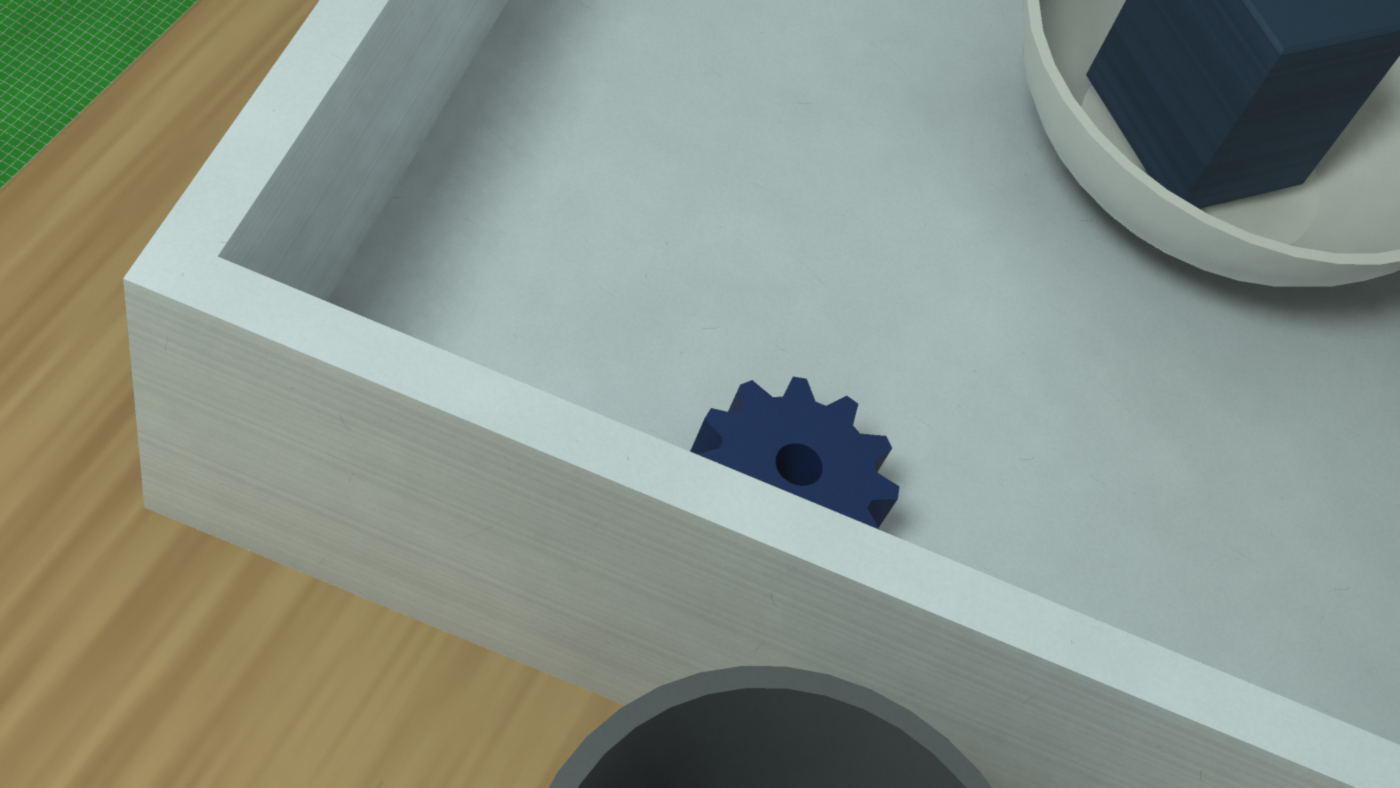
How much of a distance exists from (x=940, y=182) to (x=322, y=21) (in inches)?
6.71

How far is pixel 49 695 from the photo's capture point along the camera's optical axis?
0.30m

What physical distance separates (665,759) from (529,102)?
0.705 feet

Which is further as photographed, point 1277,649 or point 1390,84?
point 1390,84

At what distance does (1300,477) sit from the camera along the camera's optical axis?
0.39 meters

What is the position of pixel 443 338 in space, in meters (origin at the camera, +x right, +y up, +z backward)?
(-0.054, 0.012, -0.358)

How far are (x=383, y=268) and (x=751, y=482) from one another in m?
0.13

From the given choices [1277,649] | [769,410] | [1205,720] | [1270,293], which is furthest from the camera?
[1270,293]

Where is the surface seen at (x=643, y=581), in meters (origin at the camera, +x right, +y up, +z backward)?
(-0.010, -0.032, -0.286)

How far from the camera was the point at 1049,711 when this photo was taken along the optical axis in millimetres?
277

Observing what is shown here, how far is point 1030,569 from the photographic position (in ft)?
1.18

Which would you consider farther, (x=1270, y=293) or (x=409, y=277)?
(x=1270, y=293)

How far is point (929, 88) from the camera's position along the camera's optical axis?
432 mm

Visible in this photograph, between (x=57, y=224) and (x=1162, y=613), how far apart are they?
0.814 feet

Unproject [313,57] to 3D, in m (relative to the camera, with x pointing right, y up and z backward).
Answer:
(-0.068, 0.059, -0.297)

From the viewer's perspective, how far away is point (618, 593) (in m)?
0.29

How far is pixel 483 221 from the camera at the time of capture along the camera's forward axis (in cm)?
37.7

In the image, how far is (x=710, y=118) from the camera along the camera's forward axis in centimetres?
40.9

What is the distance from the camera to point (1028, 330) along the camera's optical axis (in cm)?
39.6

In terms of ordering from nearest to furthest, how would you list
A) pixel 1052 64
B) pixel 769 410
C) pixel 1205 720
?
pixel 1205 720 < pixel 769 410 < pixel 1052 64

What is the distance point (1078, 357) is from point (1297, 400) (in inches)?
2.19

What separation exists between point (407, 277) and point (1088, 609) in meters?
0.16
